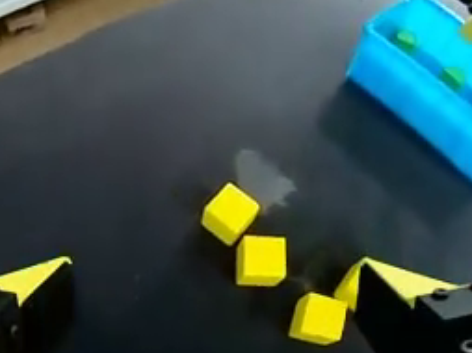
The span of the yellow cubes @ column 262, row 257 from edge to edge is 34mm.
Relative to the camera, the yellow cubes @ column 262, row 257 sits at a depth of 261mm.
